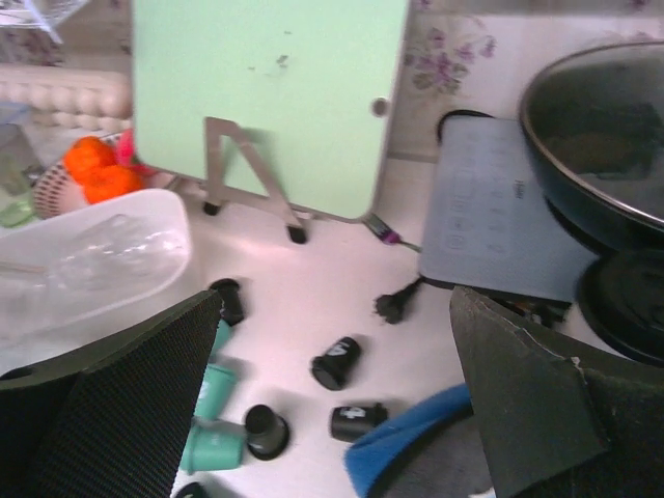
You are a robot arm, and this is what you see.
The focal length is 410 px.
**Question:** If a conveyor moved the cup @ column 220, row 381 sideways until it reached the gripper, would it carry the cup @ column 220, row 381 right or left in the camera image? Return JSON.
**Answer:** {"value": "right"}

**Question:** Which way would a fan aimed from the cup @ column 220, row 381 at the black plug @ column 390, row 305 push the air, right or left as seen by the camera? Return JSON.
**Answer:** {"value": "right"}

